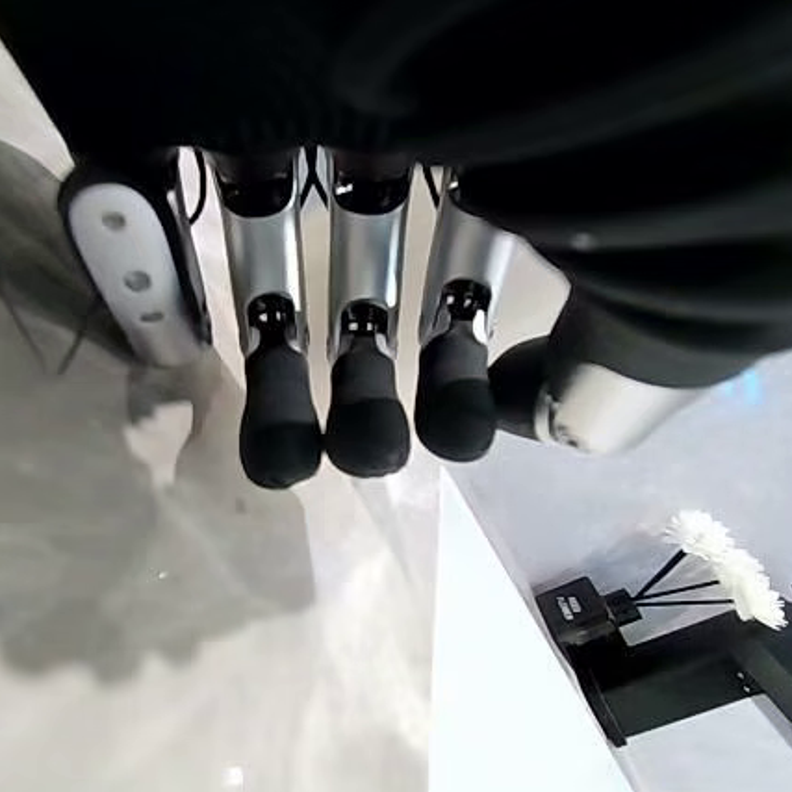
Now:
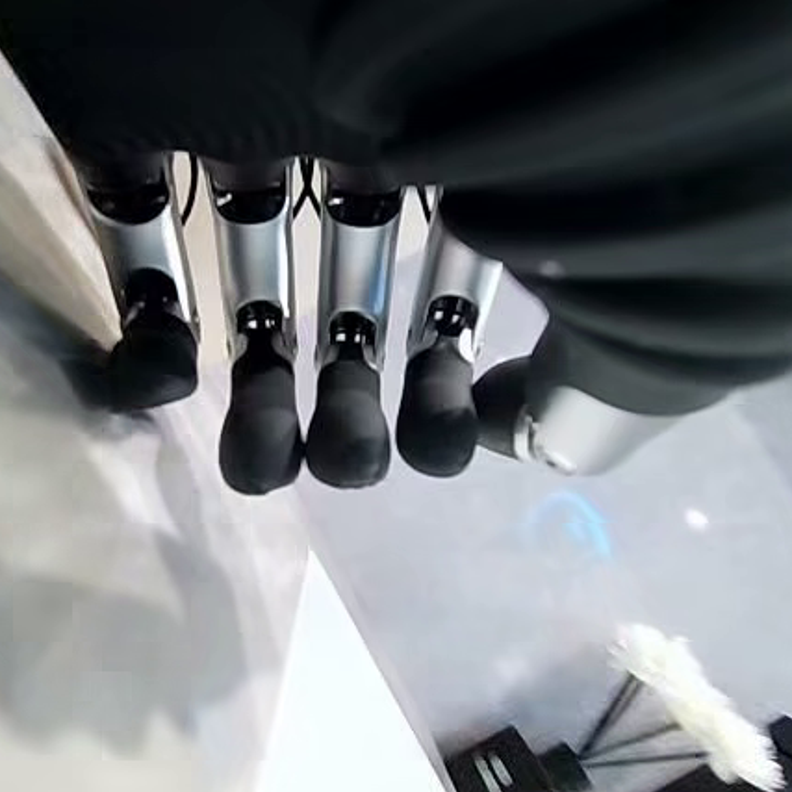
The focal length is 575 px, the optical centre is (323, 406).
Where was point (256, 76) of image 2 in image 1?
on the gripper
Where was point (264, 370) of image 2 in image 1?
moved
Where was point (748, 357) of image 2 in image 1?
on the gripper
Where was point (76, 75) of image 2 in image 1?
on the gripper
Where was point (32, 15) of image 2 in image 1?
on the gripper
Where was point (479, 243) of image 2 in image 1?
on the gripper
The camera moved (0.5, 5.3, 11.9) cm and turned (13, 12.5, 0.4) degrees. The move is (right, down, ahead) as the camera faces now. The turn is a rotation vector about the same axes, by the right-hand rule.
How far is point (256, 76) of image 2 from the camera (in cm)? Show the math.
Same point in image 1: it moves with the camera, so can't triangulate
Depth ~ 6.4 cm
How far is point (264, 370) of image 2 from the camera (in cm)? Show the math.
Same point in image 1: it moved, so can't triangulate
Depth ~ 13.4 cm
